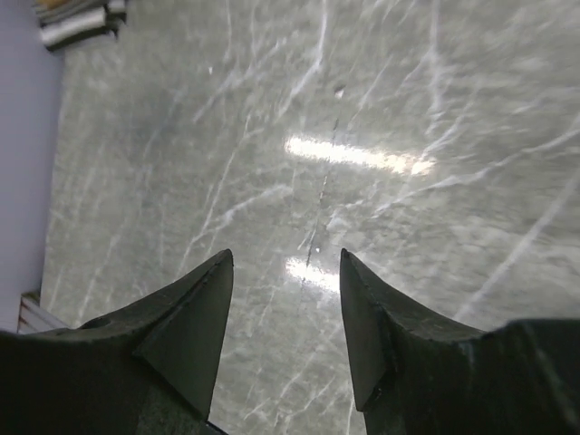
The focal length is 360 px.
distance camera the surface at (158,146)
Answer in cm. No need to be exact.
Around 48 centimeters
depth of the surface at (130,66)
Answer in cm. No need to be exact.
Around 51 centimeters
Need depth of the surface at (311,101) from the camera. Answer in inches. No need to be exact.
Around 15 inches
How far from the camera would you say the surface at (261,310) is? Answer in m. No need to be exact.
Around 0.41 meters
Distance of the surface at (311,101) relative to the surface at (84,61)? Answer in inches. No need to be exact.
Around 16 inches
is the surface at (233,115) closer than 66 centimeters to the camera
Yes
